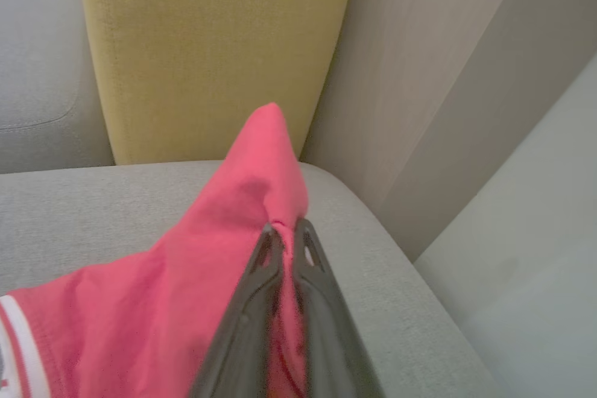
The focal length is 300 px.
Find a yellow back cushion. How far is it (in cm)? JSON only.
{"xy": [211, 55], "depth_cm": 34.4}
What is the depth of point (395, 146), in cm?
38.1
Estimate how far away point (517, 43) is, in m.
0.295
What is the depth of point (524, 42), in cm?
29.7
